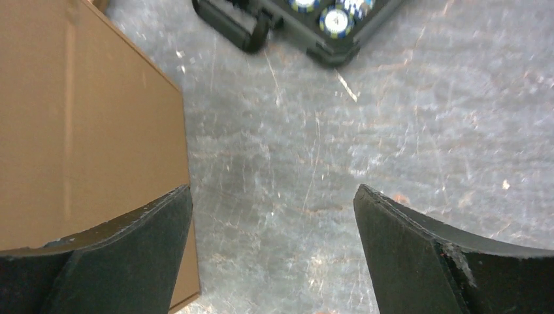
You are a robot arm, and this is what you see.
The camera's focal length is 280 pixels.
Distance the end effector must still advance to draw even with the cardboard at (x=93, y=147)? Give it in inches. roughly 2.2 in
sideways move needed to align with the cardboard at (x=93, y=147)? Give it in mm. 135 mm left
